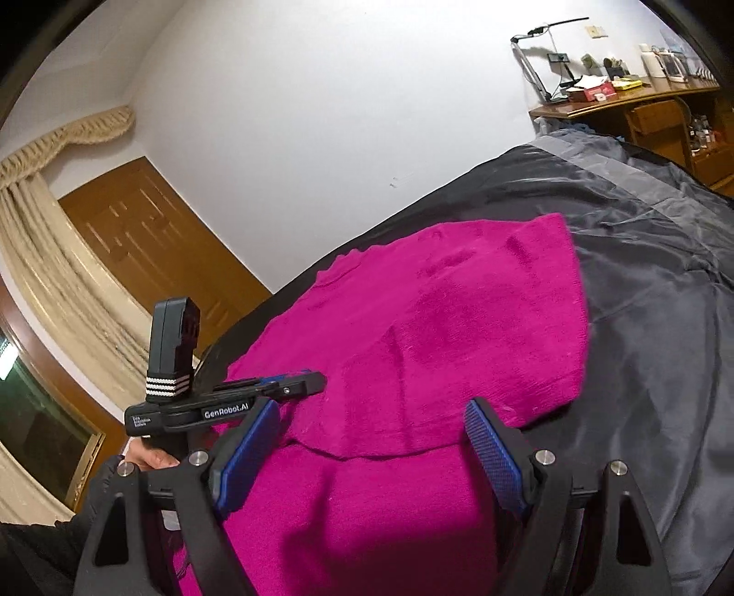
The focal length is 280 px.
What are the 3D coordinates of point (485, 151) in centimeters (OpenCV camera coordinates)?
(62.7, -92.7, 126.4)

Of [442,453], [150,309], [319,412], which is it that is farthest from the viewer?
[150,309]

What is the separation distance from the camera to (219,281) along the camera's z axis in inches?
66.63

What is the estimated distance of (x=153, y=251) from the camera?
1.305m

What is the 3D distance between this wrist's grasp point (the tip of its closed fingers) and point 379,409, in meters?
0.056

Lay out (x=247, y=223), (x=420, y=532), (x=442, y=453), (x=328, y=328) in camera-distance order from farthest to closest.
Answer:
(x=247, y=223), (x=328, y=328), (x=442, y=453), (x=420, y=532)

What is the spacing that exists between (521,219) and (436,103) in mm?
1375

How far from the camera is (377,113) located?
1.215 meters

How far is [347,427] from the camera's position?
0.615 ft

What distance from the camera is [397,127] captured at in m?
1.255

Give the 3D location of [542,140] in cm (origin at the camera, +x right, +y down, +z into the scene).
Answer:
(29.5, -31.0, 34.8)

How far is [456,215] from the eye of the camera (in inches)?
13.68

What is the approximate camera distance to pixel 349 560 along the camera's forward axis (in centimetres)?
11.0

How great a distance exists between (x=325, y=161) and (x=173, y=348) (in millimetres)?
1555

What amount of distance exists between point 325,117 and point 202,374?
1399 millimetres

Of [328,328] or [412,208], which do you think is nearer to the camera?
[328,328]

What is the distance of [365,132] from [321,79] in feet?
1.365

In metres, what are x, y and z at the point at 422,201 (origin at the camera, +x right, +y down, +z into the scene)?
(0.092, -0.215, 0.476)

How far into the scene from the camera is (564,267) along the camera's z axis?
0.480 feet

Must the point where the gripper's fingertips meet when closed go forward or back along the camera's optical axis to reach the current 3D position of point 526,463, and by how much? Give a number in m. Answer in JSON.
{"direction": "back", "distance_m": 0.061}

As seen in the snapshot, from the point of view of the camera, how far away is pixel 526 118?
3.535 feet

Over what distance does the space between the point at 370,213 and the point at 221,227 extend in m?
1.063

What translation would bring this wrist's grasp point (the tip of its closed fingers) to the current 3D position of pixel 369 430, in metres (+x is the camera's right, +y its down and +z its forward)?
(-0.002, 0.035, 0.046)

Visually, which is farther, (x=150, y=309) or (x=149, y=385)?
(x=150, y=309)

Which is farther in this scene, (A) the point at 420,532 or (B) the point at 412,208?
(B) the point at 412,208

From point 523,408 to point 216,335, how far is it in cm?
174.3

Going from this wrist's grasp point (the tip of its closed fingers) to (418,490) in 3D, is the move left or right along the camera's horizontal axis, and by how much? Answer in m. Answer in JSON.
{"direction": "right", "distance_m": 0.024}
